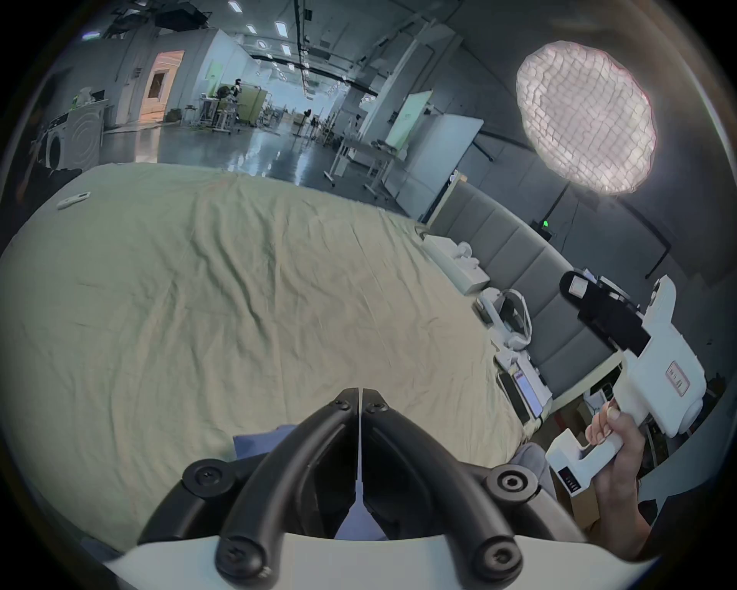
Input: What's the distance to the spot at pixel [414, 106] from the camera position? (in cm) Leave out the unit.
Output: 299.6
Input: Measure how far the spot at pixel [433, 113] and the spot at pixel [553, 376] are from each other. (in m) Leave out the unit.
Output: 4.354
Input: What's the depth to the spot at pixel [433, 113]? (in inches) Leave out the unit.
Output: 115.5
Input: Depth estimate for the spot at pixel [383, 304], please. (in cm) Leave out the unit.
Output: 51.1
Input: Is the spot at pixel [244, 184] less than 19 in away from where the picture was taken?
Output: No.
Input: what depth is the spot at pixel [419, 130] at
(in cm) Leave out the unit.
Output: 319.8
